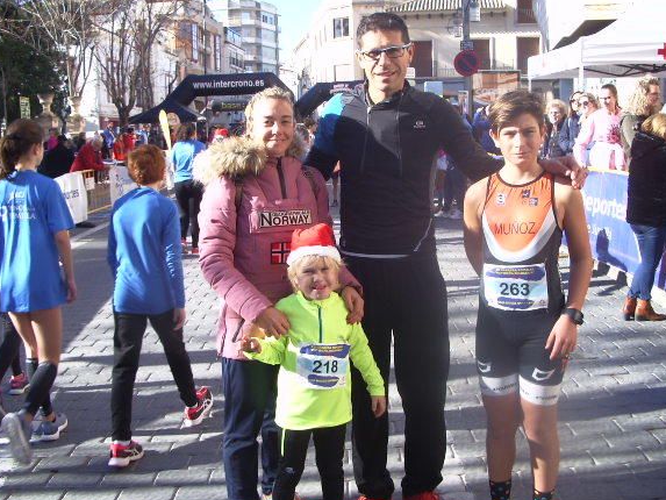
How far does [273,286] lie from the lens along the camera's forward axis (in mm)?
3264

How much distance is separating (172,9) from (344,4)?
40320 mm

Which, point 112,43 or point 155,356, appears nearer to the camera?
point 155,356

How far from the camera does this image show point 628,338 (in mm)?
6575

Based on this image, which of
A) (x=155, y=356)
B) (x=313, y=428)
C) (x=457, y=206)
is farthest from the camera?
(x=457, y=206)

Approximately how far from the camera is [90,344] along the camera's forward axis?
6.94m

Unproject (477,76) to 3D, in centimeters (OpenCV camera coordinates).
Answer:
(922, -1111, 5238)

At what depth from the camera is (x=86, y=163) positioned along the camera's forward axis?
18.4 m

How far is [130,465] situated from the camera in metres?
4.37

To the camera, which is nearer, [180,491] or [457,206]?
[180,491]

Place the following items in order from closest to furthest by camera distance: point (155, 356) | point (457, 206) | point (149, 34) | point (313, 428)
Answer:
point (313, 428) → point (155, 356) → point (457, 206) → point (149, 34)

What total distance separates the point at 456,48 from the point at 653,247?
166 feet

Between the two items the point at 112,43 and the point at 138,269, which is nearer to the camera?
the point at 138,269

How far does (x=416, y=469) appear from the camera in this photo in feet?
11.9

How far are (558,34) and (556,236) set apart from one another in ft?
95.5

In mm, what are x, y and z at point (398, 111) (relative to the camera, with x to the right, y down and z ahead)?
(272, -580, 3423)

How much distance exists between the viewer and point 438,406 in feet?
11.8

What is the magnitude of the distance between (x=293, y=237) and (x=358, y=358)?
57 cm

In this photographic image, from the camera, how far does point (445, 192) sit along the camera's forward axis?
14.8 meters

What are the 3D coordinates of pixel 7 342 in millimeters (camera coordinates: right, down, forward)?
(-2016, 573, 5082)

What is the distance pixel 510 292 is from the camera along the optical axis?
327 centimetres

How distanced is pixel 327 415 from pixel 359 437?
0.47 meters

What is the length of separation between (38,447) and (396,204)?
8.79 ft
